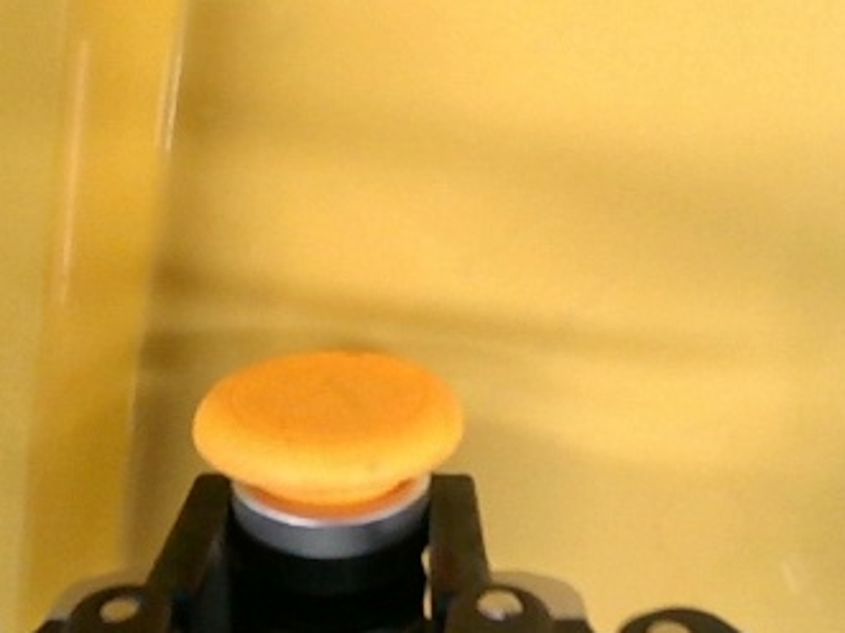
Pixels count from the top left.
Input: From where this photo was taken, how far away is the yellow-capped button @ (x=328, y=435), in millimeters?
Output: Along the camera's viewing axis, the yellow-capped button @ (x=328, y=435) is 143mm out.
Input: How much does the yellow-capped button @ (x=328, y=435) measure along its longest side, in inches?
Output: In real life, the yellow-capped button @ (x=328, y=435) is about 1.6in long.
